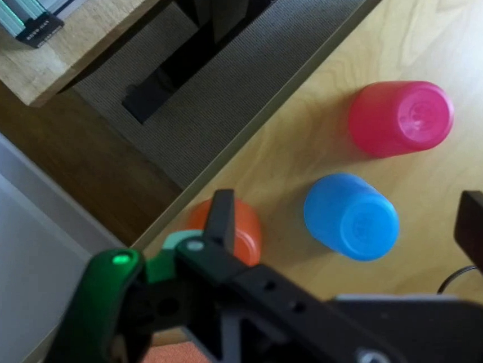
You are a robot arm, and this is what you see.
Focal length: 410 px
Input: In the camera image, which one lacks the other on its left side: the blue cup located at (349,213) or the orange cup located at (247,243)?
Output: the orange cup
Input: Looking at the front of a transparency of this image, is the blue cup located at (349,213) on the left or right of the orange cup located at (247,243)?
Output: right
